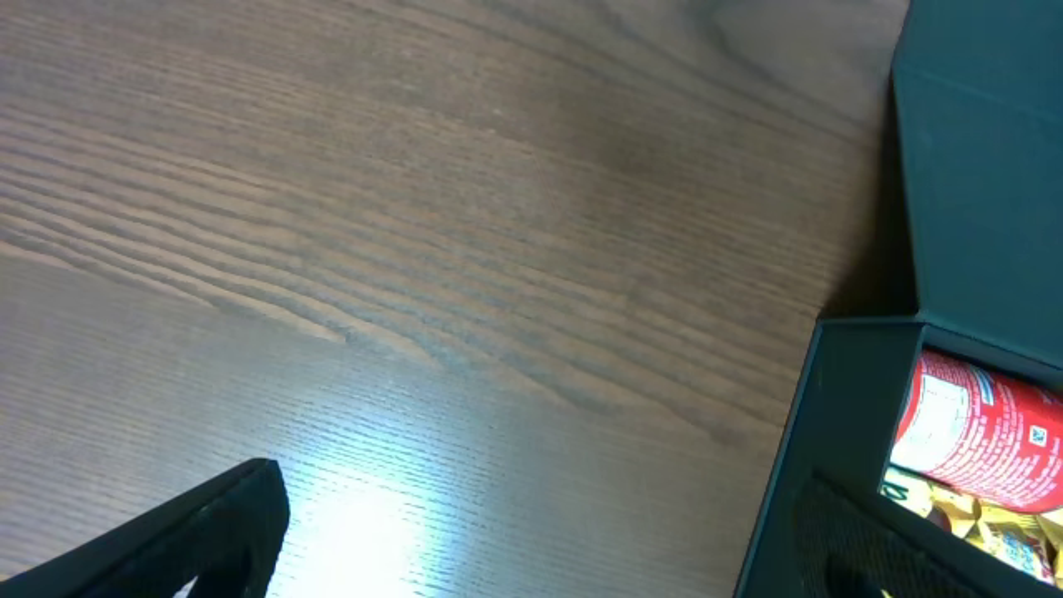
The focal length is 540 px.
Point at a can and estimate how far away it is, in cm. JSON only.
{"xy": [980, 431], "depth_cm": 25.4}
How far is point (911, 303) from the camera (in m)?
0.323
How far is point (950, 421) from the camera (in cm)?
25.4
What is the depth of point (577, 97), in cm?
32.2
